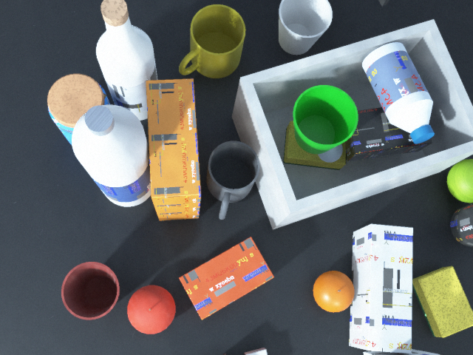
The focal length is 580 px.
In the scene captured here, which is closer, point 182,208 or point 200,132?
point 182,208

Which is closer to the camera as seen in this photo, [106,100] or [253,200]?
[106,100]

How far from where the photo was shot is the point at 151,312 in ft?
2.709

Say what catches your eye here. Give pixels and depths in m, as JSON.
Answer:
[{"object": "cup", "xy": [302, 24], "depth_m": 1.006}, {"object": "mug", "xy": [231, 173], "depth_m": 0.942}]

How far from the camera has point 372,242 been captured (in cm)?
83.8

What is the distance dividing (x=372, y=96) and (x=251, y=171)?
253mm

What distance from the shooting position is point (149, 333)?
845mm

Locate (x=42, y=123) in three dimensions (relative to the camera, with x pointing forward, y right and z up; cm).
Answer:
(93.9, -31.4, 8.7)

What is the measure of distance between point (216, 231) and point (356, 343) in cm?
27.1

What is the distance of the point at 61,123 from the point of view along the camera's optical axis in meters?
0.813

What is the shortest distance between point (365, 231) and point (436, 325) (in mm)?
183

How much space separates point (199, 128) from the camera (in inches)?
37.73

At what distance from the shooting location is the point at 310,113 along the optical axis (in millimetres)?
882

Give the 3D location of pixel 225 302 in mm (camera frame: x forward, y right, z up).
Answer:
(831, -16, -180)

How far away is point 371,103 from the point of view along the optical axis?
0.988m

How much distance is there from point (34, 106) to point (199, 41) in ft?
0.961

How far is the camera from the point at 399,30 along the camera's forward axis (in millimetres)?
836

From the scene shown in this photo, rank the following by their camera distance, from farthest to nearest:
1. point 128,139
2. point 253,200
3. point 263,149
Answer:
point 253,200
point 263,149
point 128,139
